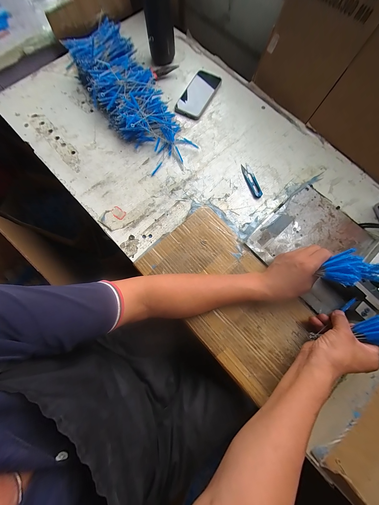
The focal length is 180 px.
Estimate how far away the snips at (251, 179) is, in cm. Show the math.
Edge pixels: (242, 164), (258, 199)
Actual size: about 9.6 cm
Apparent size = sqrt((258 - 242)^2 + (199 - 164)^2) = 38 px
Depth = focal length * actual size / apparent size = 180 * 9.6 / 38 = 45.5 cm
